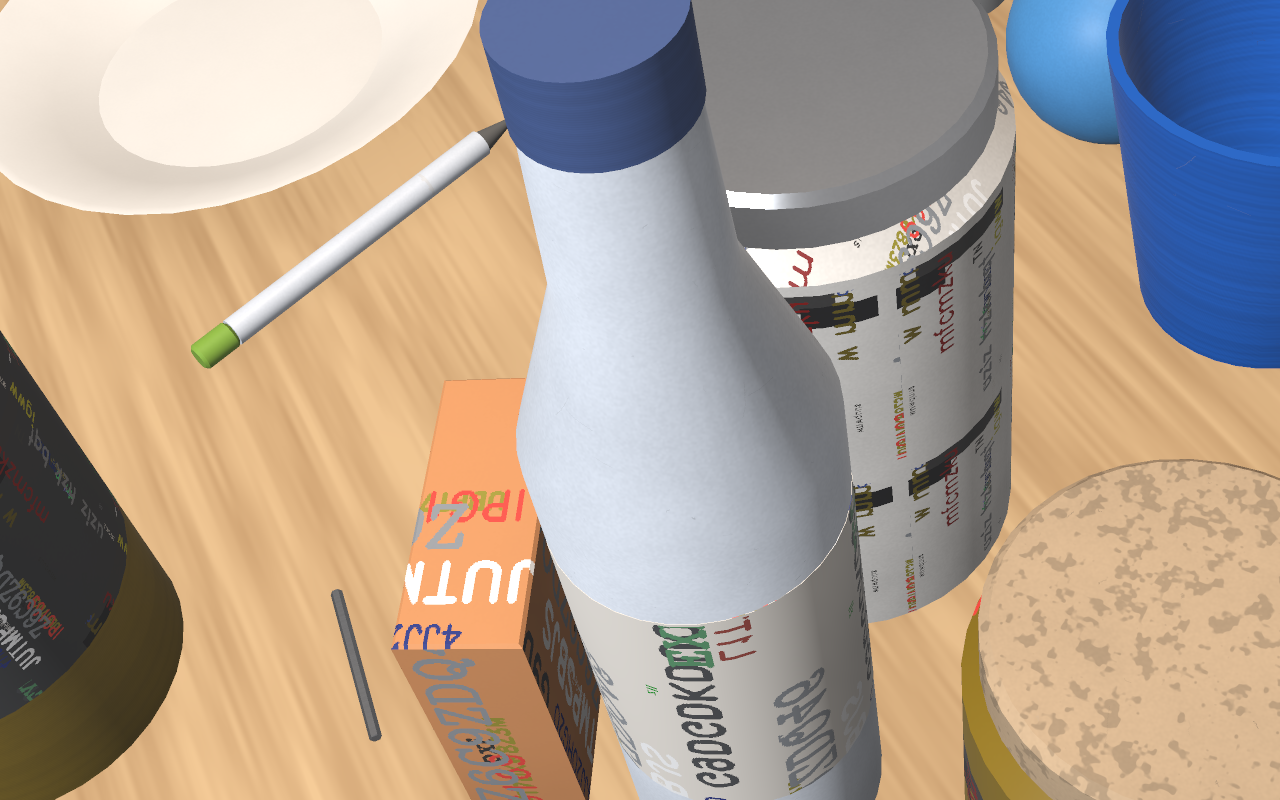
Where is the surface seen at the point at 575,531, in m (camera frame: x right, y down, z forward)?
(-0.011, 0.023, 0.300)

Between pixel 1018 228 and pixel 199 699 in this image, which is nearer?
pixel 199 699

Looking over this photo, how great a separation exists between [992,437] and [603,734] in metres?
0.12

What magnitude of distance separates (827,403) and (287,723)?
0.685 ft

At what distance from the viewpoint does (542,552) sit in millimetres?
379

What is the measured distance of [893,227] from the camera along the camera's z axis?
333 mm

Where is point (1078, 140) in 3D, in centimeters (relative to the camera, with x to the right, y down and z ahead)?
(13.5, -8.0, 53.1)

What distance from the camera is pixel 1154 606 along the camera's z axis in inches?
12.67

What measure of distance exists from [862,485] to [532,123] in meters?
0.17

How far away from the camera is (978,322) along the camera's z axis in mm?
364

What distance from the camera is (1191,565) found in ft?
1.07

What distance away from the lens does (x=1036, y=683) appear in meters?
0.32

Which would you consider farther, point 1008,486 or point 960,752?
point 1008,486

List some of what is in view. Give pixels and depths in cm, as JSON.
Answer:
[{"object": "bottle", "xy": [680, 425], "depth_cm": 28.0}]

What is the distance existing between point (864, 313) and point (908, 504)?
70mm

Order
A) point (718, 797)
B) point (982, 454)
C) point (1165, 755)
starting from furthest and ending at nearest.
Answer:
1. point (982, 454)
2. point (718, 797)
3. point (1165, 755)

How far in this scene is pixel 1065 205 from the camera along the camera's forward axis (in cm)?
51.6

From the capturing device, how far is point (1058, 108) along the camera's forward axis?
19.73 inches
